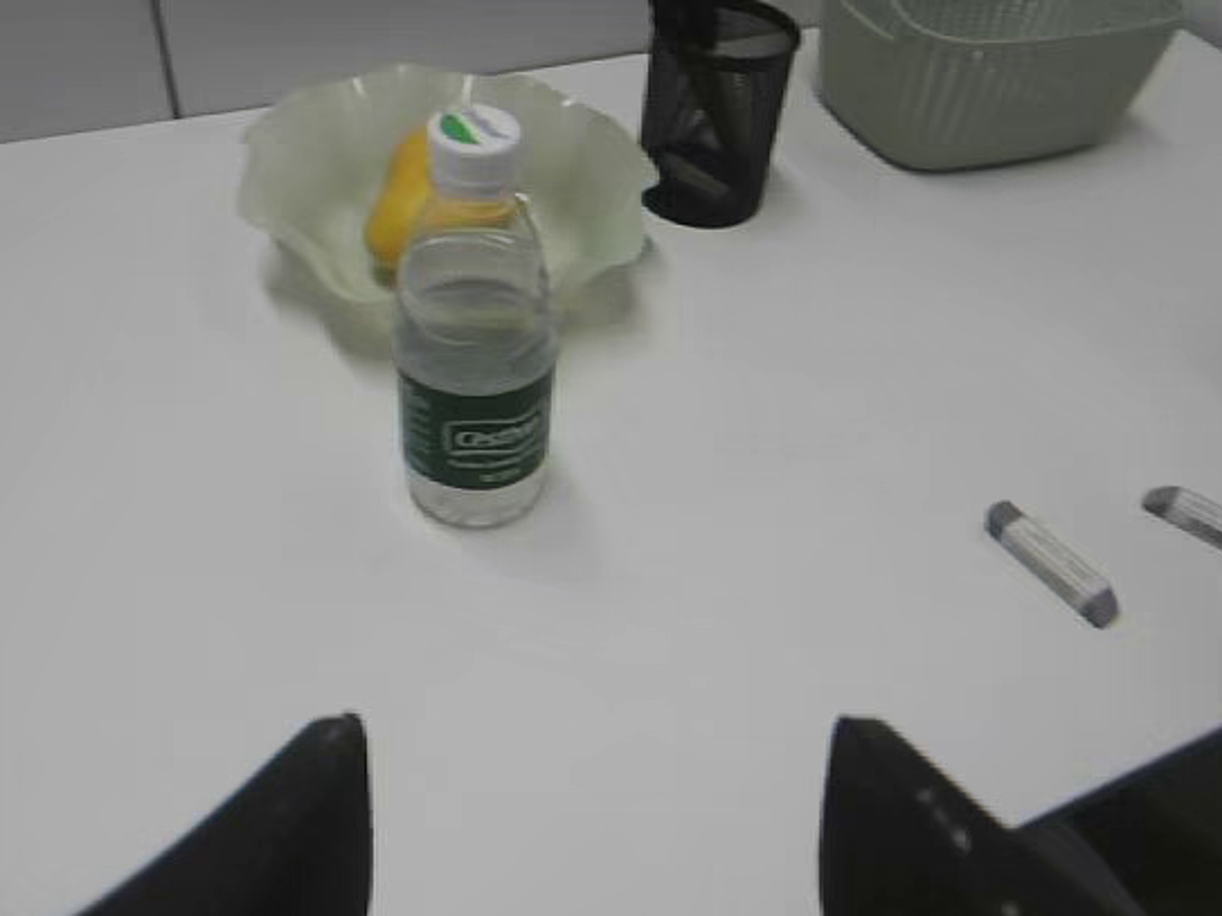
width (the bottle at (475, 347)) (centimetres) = 5
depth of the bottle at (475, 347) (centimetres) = 39
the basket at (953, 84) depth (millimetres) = 646
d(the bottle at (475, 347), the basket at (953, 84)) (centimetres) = 40
